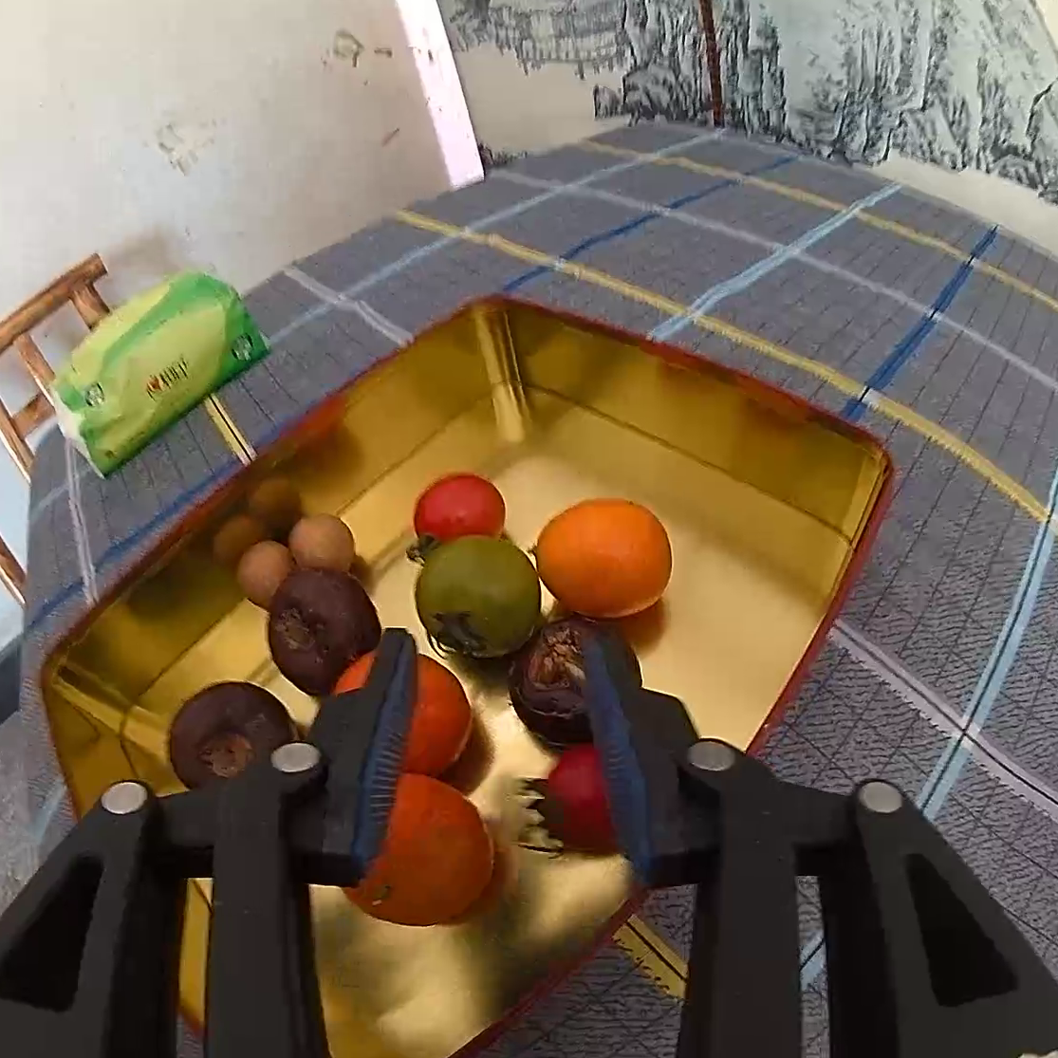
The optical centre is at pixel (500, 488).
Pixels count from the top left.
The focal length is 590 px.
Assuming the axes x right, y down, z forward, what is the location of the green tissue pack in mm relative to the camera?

[-186, -93, 299]

